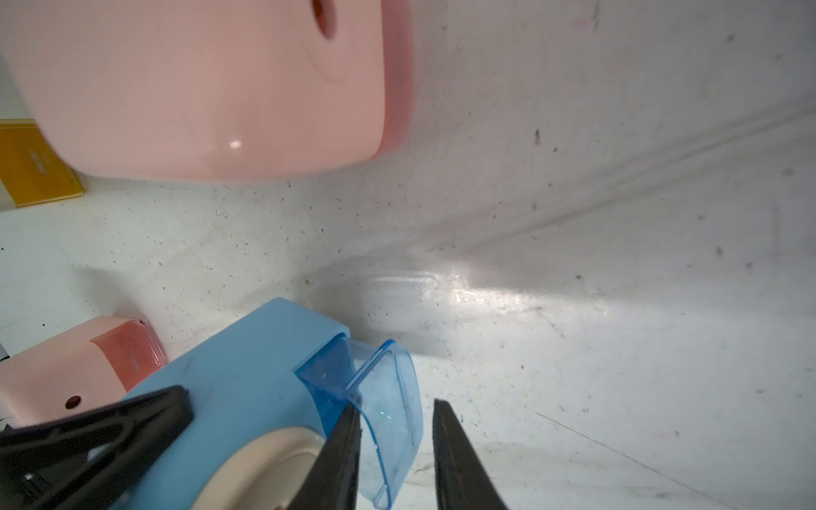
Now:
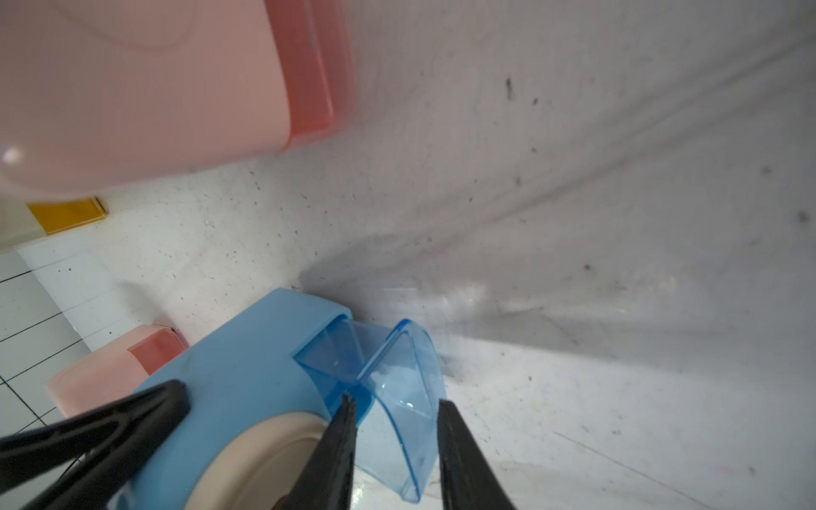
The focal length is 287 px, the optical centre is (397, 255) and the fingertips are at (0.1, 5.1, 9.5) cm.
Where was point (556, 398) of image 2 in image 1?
[541, 384]
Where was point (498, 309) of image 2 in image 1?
[504, 308]
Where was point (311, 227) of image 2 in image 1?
[339, 226]
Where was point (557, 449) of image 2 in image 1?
[537, 428]
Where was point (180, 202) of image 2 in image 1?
[190, 190]
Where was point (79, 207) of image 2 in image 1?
[48, 182]
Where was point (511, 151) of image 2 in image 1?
[532, 183]
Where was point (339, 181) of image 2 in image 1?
[377, 189]
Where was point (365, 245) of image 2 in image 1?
[391, 247]
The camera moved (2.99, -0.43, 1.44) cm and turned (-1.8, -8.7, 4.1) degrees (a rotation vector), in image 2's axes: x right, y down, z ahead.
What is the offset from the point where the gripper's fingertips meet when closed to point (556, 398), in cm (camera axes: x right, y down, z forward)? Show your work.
Match in image 1: (541, 384)
Lens distortion: small
Corrected for the turn = (541, 384) rotated by (1.8, 8.7, -4.1) degrees = (608, 372)
Disparity in x = 608 - 556 = 52 px
Pixels from centre = 608 - 397 = 211 px
Depth = (focal length * move right - pixels from centre * move ahead) / disparity = (287 * 2.99 - 211 * 1.44) / 52 = (858.13 - 303.84) / 52 = 554.29 / 52 = 10.7 cm
Right of the camera ≈ 5.9 cm
Down from the camera ≈ 5.0 cm
From the fingertips = (right, down, depth) - fingertips = (5.9, 5.0, 10.7) - (0.1, 5.1, 9.5) = (5.8, -0.1, 1.2) cm
Between the fingers? no
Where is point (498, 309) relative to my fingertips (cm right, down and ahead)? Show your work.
Match in image 1: (504, 308)
Lens distortion: small
Corrected for the turn = (504, 308) rotated by (1.8, 8.7, -4.1) degrees = (560, 292)
Disparity in x = 560 - 498 = 62 px
Pixels from centre = 560 - 397 = 163 px
Depth = (focal length * move right - pixels from centre * move ahead) / disparity = (287 * 2.99 - 163 * 1.44) / 62 = (858.13 - 234.72) / 62 = 623.41 / 62 = 10.1 cm
Right of the camera = (x - centre x) * depth / focal length = (498 - 397) * 10.1 / 287 = 3.6 cm
Down from the camera = (y - centre y) * depth / focal length = (309 - 255) * 10.1 / 287 = 1.9 cm
From the fingertips = (right, down, depth) - fingertips = (3.6, 1.9, 10.1) - (0.1, 5.1, 9.5) = (3.5, -3.2, 0.6) cm
Between the fingers? no
